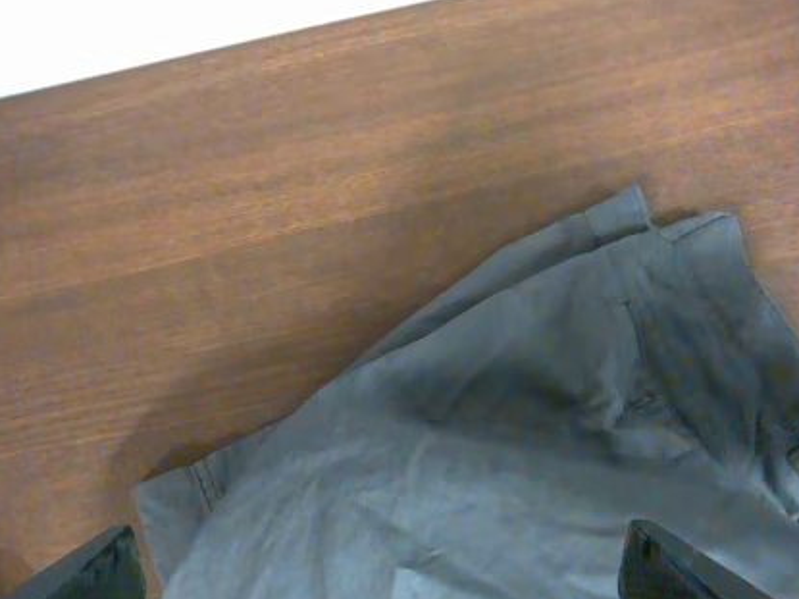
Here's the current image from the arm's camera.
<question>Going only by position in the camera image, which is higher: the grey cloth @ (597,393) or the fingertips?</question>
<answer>In the camera image, the grey cloth @ (597,393) appears higher than the fingertips.</answer>
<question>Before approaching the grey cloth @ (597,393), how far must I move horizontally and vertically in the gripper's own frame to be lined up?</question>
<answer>It's 0.124 meters right and 0.118 meters down.</answer>
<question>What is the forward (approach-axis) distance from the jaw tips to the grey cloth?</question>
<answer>0.243 meters.</answer>
